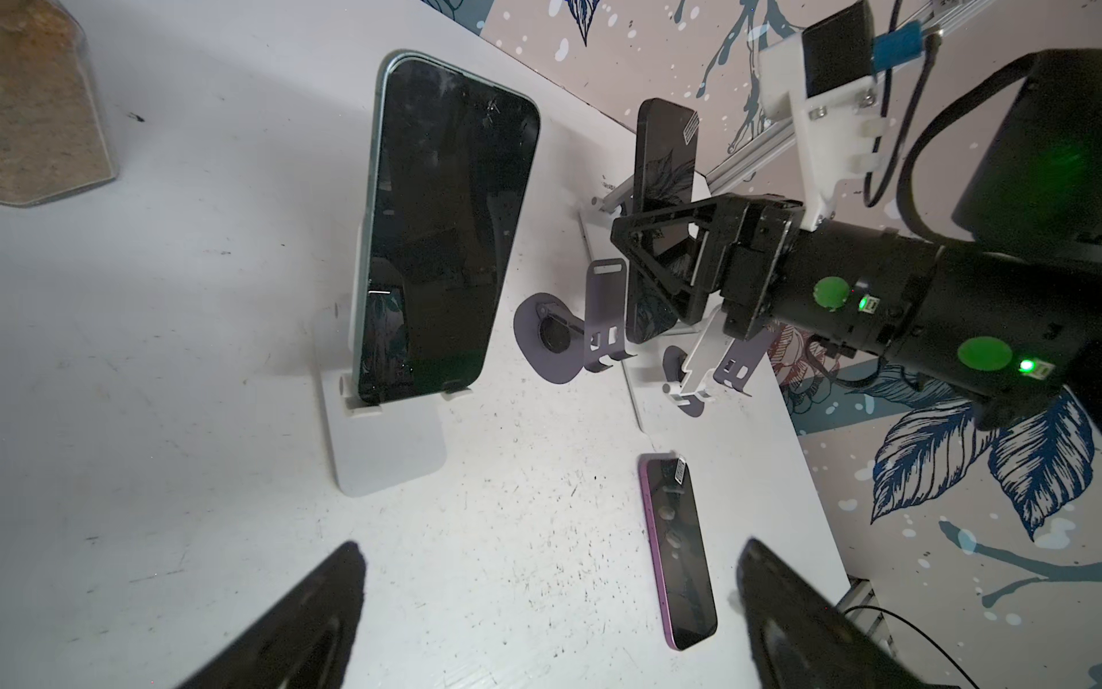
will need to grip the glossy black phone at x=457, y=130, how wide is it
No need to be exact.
7 centimeters
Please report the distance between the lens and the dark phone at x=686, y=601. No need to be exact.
35 centimeters
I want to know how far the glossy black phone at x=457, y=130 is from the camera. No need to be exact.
16 centimeters
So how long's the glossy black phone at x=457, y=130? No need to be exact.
14 centimeters
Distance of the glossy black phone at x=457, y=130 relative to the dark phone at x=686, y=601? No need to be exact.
39 centimeters
